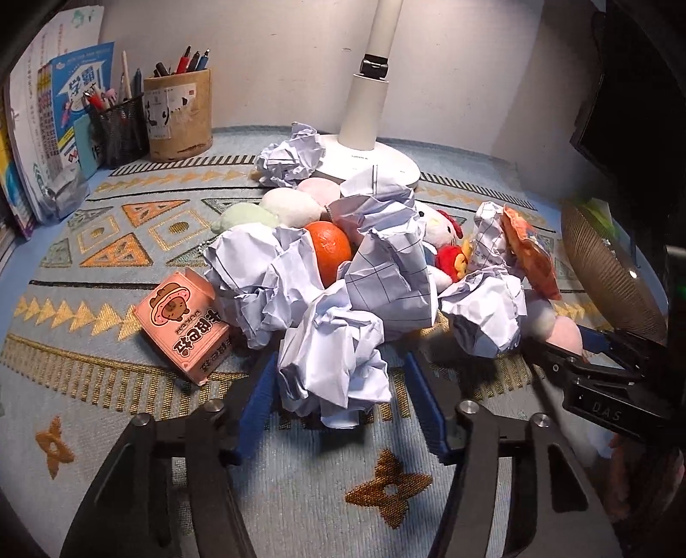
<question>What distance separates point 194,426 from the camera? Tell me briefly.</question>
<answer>I'd estimate 6.3 centimetres.</answer>
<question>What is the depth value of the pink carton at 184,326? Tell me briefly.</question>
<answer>Roughly 11.6 centimetres from the viewpoint.</answer>
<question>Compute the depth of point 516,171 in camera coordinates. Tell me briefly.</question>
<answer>That's 40.8 centimetres.</answer>
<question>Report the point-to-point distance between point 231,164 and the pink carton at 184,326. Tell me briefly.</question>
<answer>They're about 23.5 centimetres apart.</answer>
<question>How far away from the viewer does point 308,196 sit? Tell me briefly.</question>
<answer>About 19.4 centimetres from the camera.</answer>
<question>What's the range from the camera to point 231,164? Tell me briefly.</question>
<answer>Depth: 27.3 centimetres.</answer>
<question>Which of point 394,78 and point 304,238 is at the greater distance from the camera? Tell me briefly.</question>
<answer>Point 394,78 is more distant.</answer>
